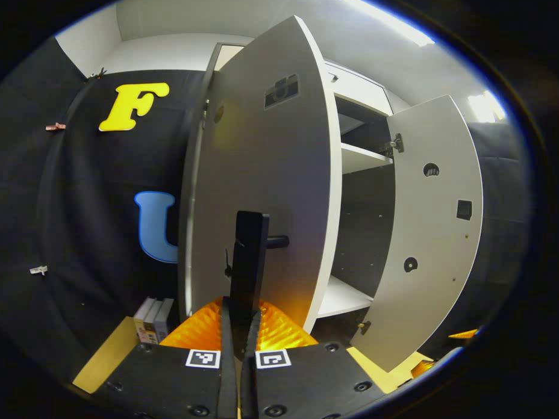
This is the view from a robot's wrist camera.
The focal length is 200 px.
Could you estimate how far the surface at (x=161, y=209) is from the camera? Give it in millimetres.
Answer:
428 mm
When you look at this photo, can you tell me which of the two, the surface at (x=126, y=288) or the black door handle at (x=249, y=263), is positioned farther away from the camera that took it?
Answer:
The surface at (x=126, y=288)
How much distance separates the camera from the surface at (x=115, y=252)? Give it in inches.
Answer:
15.0 in
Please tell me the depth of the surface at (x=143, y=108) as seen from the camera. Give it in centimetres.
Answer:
38.5 cm
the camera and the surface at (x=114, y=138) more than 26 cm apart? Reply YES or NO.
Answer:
YES
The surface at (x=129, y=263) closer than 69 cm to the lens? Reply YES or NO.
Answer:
YES
